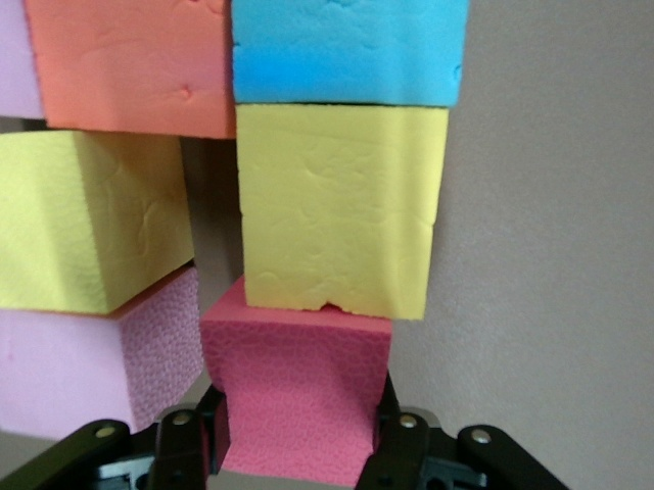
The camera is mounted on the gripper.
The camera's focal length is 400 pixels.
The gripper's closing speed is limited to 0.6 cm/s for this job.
The pink cube near (83,369) farther than the yellow cube near (337,209) by, in inches? -> 1.3
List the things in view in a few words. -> Colored foam cubes, black gripper fingers, grey surface
how far the light blue cube near (347,52) from the red cube near (297,392)
Give it in inches. -> 4.0
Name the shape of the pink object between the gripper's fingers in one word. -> Cube
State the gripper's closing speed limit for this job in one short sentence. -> The closing speed limit is 0.6 cm/s.
Along the viewing direction, how far away is the light blue cube near (347,52), in inches? -> 4.0
Find the depth of the red cube near (297,392). Give it in inches. -> 5.0
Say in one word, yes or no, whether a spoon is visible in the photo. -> No
